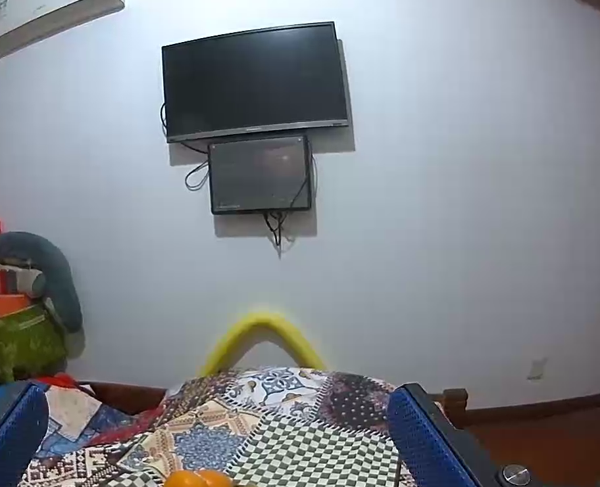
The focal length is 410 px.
**What's the range from the camera to the point at [457, 77], in m? Just the number.**
1.50

**Camera distance of the point at [381, 371], in m? Just the number.**
1.64

**Depth of the point at [212, 142] from the viewer, in m? Just the number.**
1.56

**Quick check: how far is the point at [212, 142] from the point at [457, 77], in m? Just the number.**
1.05

**Please determine how far apart the point at [225, 321] and the point at [406, 328] are. (Unit: m) Just the number.**
0.76

**Report the point-to-point distance between the point at [161, 43] and the point at [381, 371]. (Unit: m) Just the number.**
1.71

